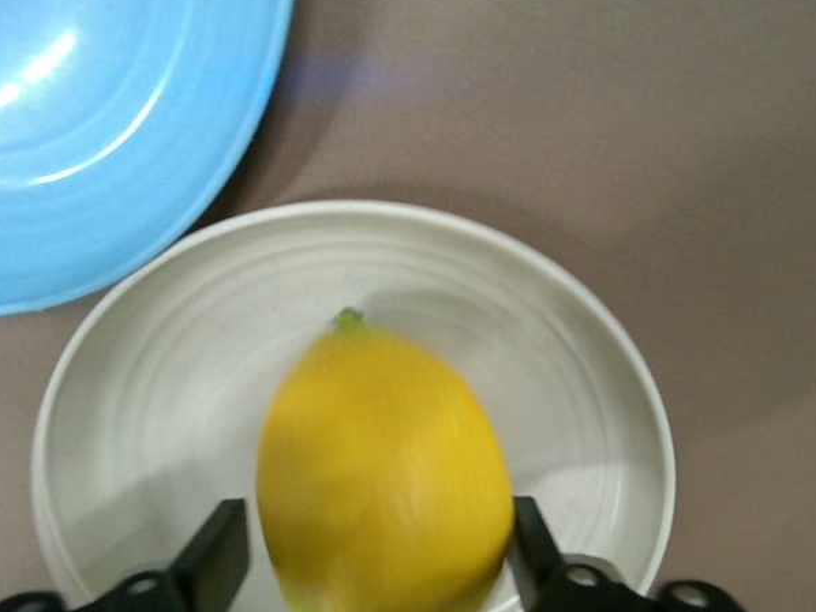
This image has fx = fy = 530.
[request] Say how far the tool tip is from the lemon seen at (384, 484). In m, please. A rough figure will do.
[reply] About 0.05 m from the lemon seen at (384, 484).
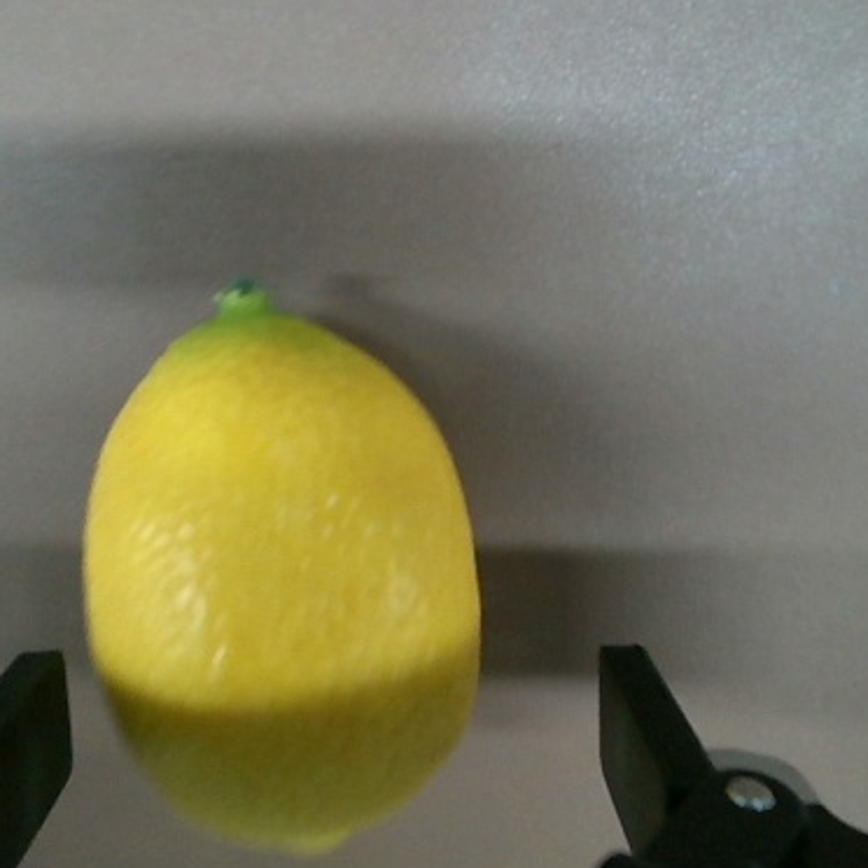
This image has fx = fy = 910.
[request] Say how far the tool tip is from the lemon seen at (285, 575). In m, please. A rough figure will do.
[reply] About 0.04 m from the lemon seen at (285, 575).
